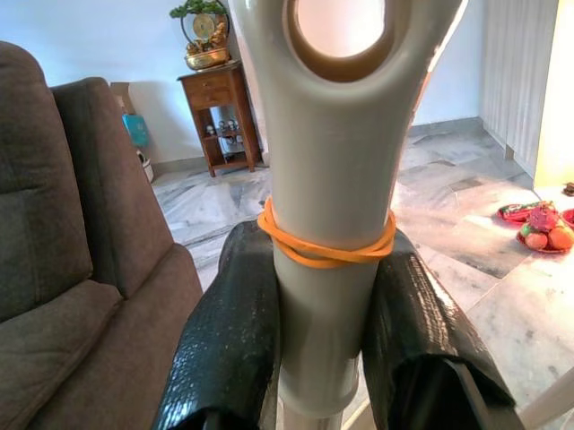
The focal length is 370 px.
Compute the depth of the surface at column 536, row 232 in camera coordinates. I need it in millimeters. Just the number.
1230
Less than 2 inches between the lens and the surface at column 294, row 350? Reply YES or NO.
NO
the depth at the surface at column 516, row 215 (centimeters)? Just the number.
137.7
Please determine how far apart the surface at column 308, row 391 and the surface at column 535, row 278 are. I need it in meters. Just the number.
1.305
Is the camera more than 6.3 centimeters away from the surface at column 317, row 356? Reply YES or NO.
YES
